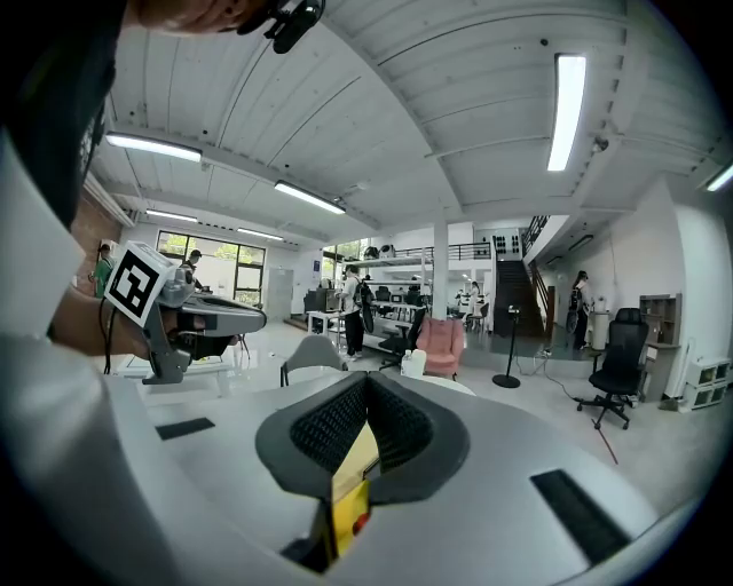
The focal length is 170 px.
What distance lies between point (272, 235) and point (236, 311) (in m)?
5.119

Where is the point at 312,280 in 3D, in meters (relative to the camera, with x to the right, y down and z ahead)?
(-1.920, -0.249, 5.859)

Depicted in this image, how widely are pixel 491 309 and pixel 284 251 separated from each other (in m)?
6.469

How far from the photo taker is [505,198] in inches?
88.87

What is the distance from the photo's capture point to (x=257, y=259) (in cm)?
529.5

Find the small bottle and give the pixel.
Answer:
[360, 521]

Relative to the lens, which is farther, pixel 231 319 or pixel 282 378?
pixel 282 378

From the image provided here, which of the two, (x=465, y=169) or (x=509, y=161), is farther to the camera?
(x=465, y=169)

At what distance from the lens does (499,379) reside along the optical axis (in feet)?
6.589

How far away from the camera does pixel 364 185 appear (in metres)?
2.136

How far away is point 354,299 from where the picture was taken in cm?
297.5

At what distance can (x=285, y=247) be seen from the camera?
17.893ft

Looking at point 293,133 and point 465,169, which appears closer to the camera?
point 293,133

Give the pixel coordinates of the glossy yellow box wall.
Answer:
(351, 486)

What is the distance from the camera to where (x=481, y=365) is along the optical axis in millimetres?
2536

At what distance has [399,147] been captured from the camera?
1.686 metres

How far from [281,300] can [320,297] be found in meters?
2.924

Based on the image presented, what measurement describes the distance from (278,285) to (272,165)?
4087 millimetres

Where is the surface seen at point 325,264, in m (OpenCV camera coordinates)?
(-1.379, -0.769, 5.630)
